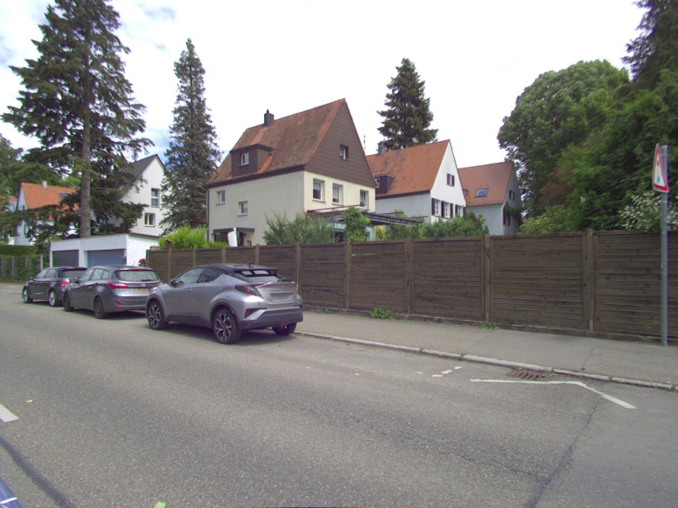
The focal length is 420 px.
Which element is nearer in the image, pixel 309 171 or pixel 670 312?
pixel 670 312

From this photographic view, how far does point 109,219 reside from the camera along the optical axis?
38.9 metres

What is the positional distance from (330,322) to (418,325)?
222 centimetres

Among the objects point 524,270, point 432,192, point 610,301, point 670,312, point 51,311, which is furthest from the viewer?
point 432,192

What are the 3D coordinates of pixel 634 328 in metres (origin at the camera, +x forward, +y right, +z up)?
(7.79, 5.15, -1.27)

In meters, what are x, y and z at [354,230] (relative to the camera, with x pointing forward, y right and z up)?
(21.70, 0.76, 1.17)

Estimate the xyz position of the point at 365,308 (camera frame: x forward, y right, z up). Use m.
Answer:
(11.20, 0.69, -1.39)

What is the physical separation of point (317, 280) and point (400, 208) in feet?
81.8

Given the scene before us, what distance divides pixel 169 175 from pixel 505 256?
107ft

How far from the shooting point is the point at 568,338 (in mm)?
8078

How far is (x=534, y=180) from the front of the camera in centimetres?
4389

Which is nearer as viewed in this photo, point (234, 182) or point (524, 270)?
point (524, 270)

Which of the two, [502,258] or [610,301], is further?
[502,258]

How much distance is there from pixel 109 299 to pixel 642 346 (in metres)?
11.8

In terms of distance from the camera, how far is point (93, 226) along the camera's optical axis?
1418 inches

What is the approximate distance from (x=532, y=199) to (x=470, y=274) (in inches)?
1553

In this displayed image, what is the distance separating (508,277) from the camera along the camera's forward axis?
29.8 ft

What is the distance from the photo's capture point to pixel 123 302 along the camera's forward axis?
11.1 m

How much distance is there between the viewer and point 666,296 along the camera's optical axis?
755 centimetres

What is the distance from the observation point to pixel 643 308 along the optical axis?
25.5 feet

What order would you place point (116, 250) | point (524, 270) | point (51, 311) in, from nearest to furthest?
1. point (524, 270)
2. point (51, 311)
3. point (116, 250)

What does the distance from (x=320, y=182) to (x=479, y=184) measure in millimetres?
28361

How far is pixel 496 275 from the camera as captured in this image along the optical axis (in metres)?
9.24
